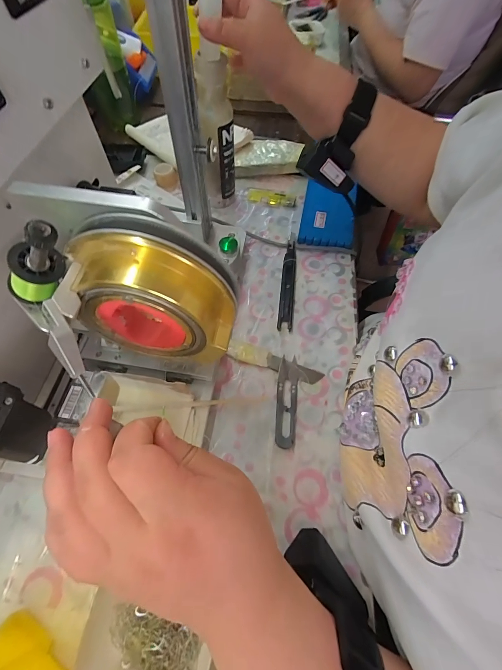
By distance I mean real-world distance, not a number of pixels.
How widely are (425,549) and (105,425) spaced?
0.653 ft

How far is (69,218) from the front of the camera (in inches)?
7.48

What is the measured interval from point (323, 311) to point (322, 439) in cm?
16.1

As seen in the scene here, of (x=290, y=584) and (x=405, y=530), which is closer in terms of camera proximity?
(x=290, y=584)

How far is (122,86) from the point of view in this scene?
51.4 cm

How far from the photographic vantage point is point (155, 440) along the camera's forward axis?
15.7 centimetres

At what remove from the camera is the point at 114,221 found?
0.581ft

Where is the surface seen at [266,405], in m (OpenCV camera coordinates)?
(0.017, 0.076, 0.331)

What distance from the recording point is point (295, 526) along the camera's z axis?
28.1 cm

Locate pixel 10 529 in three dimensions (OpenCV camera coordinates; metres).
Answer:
(-0.216, 0.174, 0.273)

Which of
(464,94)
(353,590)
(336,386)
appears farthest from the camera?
(464,94)

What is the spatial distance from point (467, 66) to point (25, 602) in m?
1.215

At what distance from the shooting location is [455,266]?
0.708ft

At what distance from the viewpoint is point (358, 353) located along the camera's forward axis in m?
0.351

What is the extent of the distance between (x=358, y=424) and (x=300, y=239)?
0.899ft

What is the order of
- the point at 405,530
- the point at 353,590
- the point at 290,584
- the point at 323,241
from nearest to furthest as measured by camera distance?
the point at 290,584 < the point at 405,530 < the point at 353,590 < the point at 323,241

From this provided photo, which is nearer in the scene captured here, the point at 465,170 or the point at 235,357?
the point at 465,170

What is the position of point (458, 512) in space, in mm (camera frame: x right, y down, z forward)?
(113, 96, 165)

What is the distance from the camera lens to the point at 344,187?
445mm

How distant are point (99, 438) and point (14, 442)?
0.123 m

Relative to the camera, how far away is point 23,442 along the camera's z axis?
229 millimetres

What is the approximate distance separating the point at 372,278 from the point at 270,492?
3.292 ft

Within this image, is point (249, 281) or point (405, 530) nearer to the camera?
point (405, 530)
